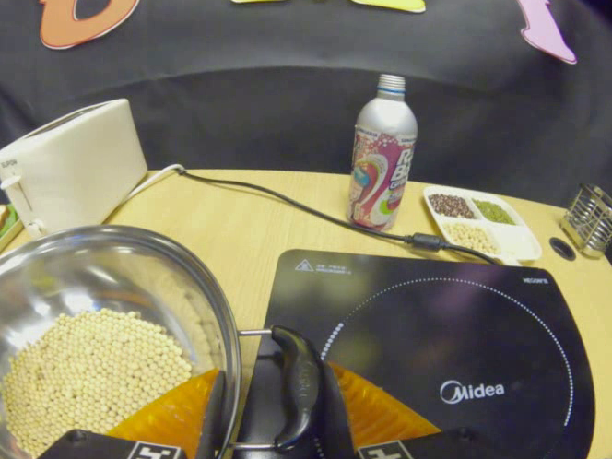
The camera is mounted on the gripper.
From the viewpoint of this photo, the surface at (125, 362) is 16.7 cm away.
From the camera's viewpoint, the farther of the surface at (83, 313) and the surface at (253, 264) is the surface at (253, 264).
Of the surface at (387, 400) and the surface at (351, 295), the one in front from the camera's view is the surface at (387, 400).
Depth comparison of the surface at (192, 331) and the surface at (171, 158): the farther is the surface at (171, 158).
